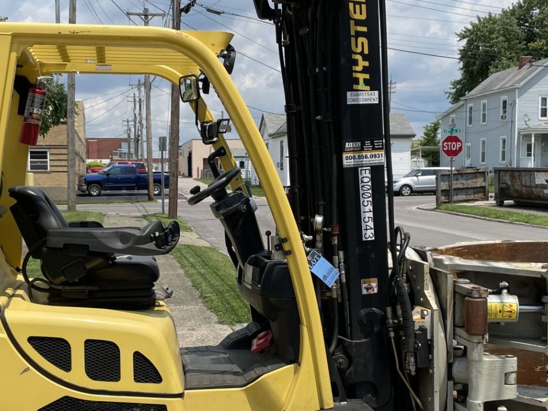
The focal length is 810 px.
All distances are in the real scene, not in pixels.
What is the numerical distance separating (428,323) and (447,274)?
0.26 metres

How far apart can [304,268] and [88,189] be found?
147 feet

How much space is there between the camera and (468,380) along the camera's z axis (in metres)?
3.87

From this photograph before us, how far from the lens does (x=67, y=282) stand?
12.6ft

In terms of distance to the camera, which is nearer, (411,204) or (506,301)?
(506,301)

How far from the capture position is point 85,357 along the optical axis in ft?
11.7

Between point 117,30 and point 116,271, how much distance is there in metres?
1.13

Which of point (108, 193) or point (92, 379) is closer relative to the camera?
point (92, 379)

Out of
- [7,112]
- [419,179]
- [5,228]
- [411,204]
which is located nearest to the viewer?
[7,112]

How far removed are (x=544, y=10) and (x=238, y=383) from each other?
255ft

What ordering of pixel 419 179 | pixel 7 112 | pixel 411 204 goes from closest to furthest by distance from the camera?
pixel 7 112
pixel 411 204
pixel 419 179

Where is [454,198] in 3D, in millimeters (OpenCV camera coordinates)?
(7615, -274, 34508)

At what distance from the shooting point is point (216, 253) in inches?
660

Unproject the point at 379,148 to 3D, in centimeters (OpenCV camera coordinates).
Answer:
(53, -28, 409)

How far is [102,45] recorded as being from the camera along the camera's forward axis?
3.76 m

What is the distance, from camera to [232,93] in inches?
147

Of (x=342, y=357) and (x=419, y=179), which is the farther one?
(x=419, y=179)

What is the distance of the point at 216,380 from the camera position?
3.93 metres

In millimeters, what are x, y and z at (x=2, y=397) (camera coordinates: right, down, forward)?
(-1205, 849, 3482)

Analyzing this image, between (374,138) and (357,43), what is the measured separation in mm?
473

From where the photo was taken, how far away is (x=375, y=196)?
4.08 m

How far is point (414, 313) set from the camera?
4372 millimetres

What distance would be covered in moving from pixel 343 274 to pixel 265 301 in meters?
0.42
